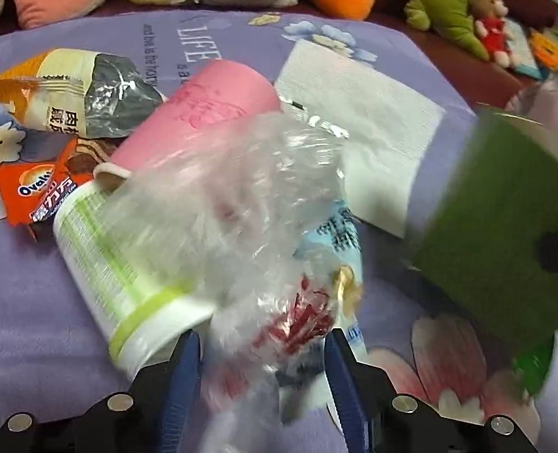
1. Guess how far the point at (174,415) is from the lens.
7.3 cm
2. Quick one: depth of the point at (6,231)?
16.5 cm
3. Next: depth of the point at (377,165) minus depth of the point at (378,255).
4.8 cm
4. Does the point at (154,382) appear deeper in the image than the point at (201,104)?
no
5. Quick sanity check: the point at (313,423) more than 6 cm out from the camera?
yes
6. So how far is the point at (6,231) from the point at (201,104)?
14.7 cm
